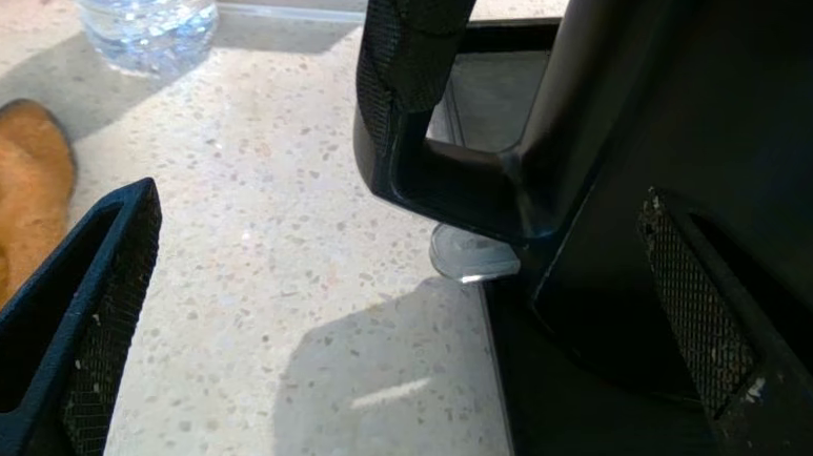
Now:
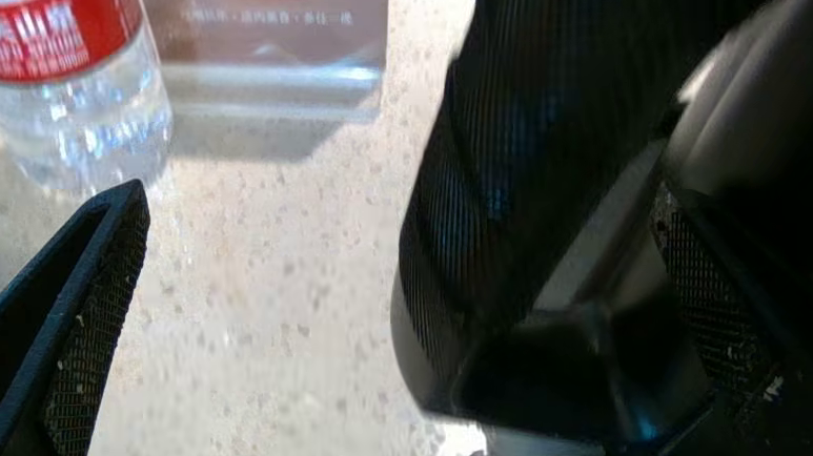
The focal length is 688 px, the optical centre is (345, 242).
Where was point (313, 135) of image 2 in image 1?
[332, 34]
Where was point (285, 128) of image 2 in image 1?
[309, 28]
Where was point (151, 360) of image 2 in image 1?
[195, 190]
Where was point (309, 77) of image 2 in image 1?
out of view
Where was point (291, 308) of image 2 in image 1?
[306, 158]
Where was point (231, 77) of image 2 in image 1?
out of view
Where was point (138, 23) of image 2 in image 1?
out of view
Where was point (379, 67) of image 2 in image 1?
out of view
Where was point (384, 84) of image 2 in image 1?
out of view
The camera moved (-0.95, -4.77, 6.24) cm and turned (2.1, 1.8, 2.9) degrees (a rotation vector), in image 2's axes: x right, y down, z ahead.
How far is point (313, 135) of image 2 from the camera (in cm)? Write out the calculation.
Match in image 1: (332, 34)
Lens distortion: small
Without the rotation = (332, 34) rotated by (-2.1, -1.8, -2.9) degrees = (301, 62)
Shift in y = 62 − 135 = -73 px
Pixels from centre = 62 − 242 = -180 px
Depth = (focal length × move down − pixels from centre × move ahead) ÷ shift = (688 × (-4.77) − (-180) × 6.24) ÷ (-73) = (-3281.76 − (-1123.2)) ÷ (-73) = -2158.56 ÷ (-73) = 29.6 cm
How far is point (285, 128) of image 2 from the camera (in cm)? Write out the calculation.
Match in image 1: (309, 28)
Lens distortion: small
Without the rotation = (309, 28) rotated by (-2.1, -1.8, -2.9) degrees = (278, 57)
Shift in y = 57 − 128 = -71 px
Pixels from centre = 57 − 242 = -185 px
Depth = (focal length × move down − pixels from centre × move ahead) ÷ shift = (688 × (-4.77) − (-185) × 6.24) ÷ (-71) = (-3281.76 − (-1154.4)) ÷ (-71) = -2127.36 ÷ (-71) = 30.0 cm
